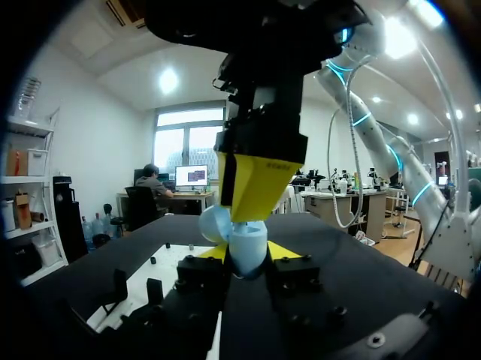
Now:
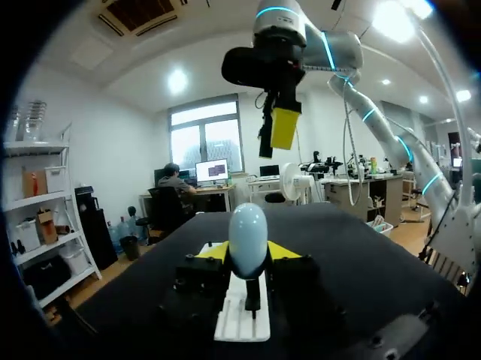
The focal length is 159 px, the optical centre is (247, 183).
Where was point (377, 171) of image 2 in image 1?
[360, 186]
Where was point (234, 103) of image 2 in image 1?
[221, 109]
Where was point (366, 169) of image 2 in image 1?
[349, 185]
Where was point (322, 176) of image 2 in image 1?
[302, 189]
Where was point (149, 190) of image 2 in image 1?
[126, 189]
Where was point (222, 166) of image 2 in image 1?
[202, 172]
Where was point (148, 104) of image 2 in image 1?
[137, 101]
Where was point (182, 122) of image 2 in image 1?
[168, 124]
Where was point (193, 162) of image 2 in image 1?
[174, 166]
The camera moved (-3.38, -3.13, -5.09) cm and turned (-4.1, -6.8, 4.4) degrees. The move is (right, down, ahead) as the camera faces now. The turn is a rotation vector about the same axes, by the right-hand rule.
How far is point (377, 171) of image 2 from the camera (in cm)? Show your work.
Match in image 1: (360, 186)
Lens distortion: too large to triangulate
Depth by eye ≈ 137.5 cm
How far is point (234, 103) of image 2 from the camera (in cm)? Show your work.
Match in image 1: (221, 109)
Lens distortion: too large to triangulate
Depth by eye ≈ 283.6 cm
